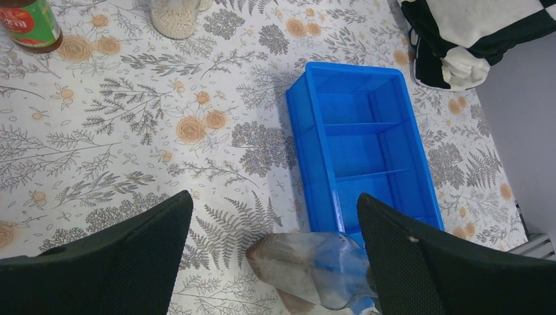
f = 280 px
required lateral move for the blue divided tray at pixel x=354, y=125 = right
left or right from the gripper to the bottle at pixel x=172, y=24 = left
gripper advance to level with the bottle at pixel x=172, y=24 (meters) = 0.324
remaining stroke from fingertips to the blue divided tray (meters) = 0.252
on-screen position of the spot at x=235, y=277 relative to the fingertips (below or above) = below
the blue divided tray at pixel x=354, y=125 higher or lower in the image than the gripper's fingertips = higher
